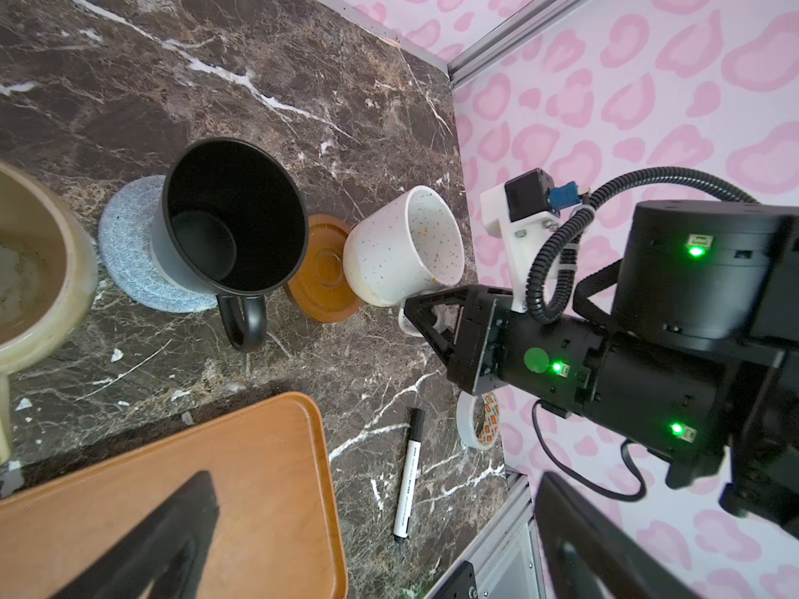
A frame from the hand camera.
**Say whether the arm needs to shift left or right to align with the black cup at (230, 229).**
Left

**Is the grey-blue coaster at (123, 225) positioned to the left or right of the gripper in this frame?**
Left

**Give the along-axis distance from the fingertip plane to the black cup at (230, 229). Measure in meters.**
Approximately 0.225 meters

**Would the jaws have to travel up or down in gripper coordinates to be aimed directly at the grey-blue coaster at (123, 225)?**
Up

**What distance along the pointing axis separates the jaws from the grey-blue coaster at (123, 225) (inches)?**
Approximately 7.3 inches

